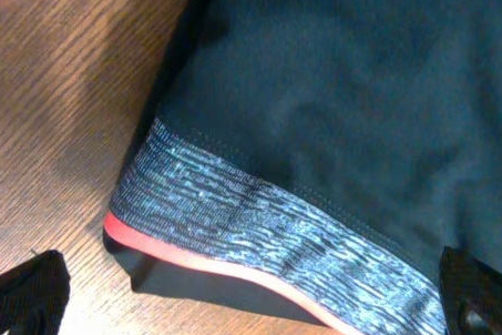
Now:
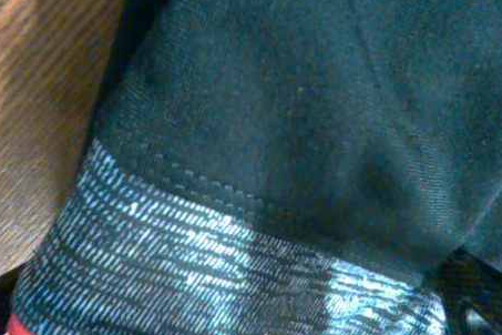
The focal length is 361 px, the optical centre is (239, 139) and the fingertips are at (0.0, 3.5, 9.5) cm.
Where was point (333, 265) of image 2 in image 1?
[284, 195]
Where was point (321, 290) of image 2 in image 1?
[278, 210]
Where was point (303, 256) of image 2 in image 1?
[264, 186]
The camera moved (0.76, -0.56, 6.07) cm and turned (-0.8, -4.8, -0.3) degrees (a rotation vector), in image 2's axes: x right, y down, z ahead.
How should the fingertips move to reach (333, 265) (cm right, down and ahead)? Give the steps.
Same point in image 1: (284, 195)
Lens distortion: small
Corrected for the turn = (284, 195) rotated by (0.8, 4.8, 0.3) degrees = (315, 191)
Disparity in y = 191 - 265 = -74 px
Pixels from centre = 191 - 139 = 52 px
Depth = (focal length × move down - pixels from centre × move ahead) / disparity = (361 × (-0.56) - 52 × 6.07) / (-74) = (-202.16 - 315.64) / (-74) = -517.8 / (-74) = 7.0 cm
Right of the camera = (x - centre x) × depth / focal length = (333 - 239) × 7.0 / 361 = 1.8 cm
Down from the camera = (y - centre y) × depth / focal length = (265 - 139) × 7.0 / 361 = 2.4 cm
From the fingertips = (right, down, depth) - fingertips = (1.8, 2.4, 7.0) - (0.0, 3.5, 9.5) = (1.8, -1.1, -2.5) cm
Between the fingers? no
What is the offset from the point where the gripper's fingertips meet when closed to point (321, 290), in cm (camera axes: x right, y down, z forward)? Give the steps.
Same point in image 1: (278, 210)
Lens distortion: small
Corrected for the turn = (278, 210) rotated by (0.8, 4.8, 0.3) degrees = (308, 206)
Disparity in y = 206 - 290 = -84 px
Pixels from centre = 206 - 139 = 67 px
Depth = (focal length × move down - pixels from centre × move ahead) / disparity = (361 × (-0.56) - 67 × 6.07) / (-84) = (-202.16 - 406.69) / (-84) = -608.85 / (-84) = 7.2 cm
Right of the camera = (x - centre x) × depth / focal length = (321 - 239) × 7.2 / 361 = 1.6 cm
Down from the camera = (y - centre y) × depth / focal length = (290 - 139) × 7.2 / 361 = 3.0 cm
From the fingertips = (right, down, depth) - fingertips = (1.6, 3.0, 7.2) - (0.0, 3.5, 9.5) = (1.6, -0.5, -2.3) cm
Between the fingers? maybe
